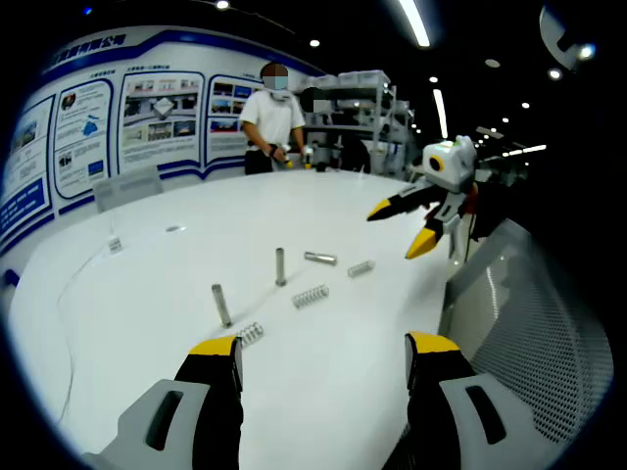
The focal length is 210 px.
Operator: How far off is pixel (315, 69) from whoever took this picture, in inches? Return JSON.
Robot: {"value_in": 104.7}
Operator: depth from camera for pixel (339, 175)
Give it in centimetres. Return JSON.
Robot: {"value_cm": 143.3}
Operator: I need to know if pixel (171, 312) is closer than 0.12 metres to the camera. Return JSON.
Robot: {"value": false}
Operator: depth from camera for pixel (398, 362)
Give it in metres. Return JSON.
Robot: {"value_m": 0.186}
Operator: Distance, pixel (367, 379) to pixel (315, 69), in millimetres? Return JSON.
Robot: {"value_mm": 3955}
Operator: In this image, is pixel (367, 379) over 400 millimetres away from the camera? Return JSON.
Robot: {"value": false}
